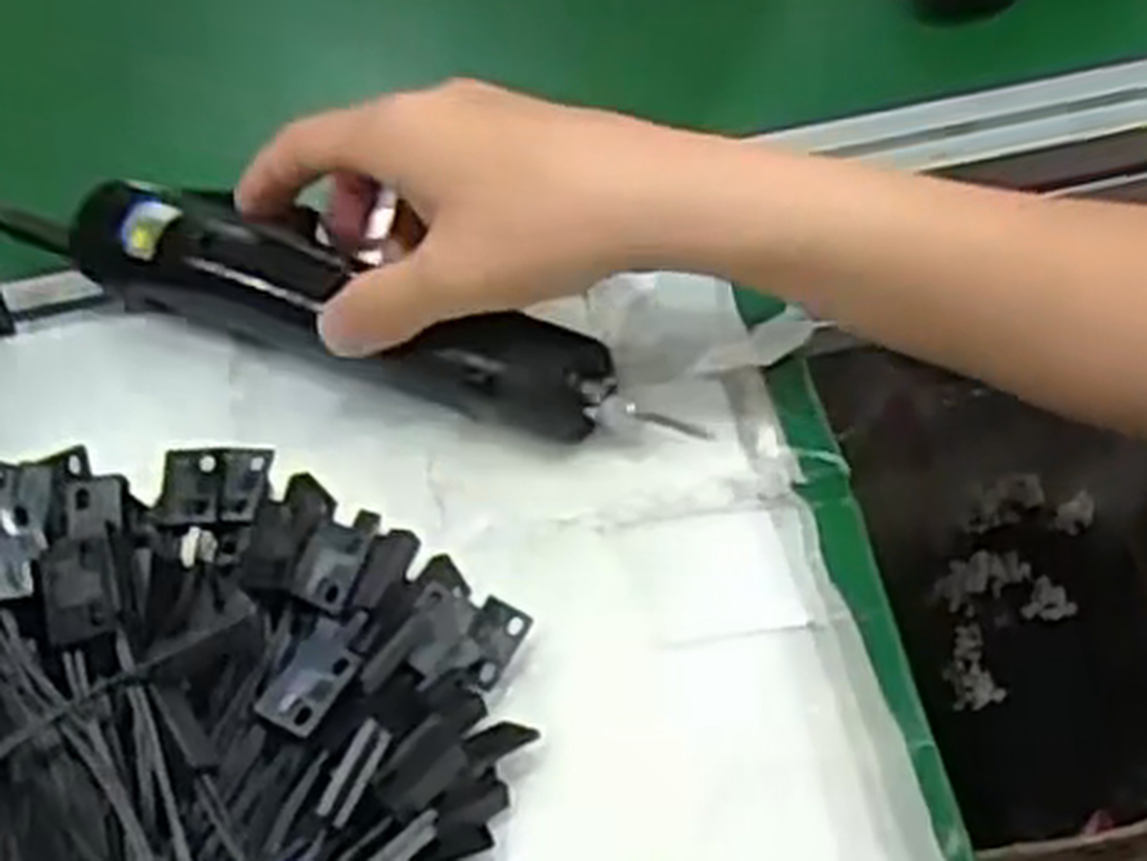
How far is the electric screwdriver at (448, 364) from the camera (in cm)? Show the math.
Opposite edges: (76, 213), (614, 385)
Physical size across the line of sight ≈ 17.7 cm
Size in the image = √((614 - 76)² + (385 - 213)²) = 565 px
Focal length ≈ 1430 px
Distance = focal length × physical size / size in the image = 1430 × 17.7 / 565 = 44.8 cm
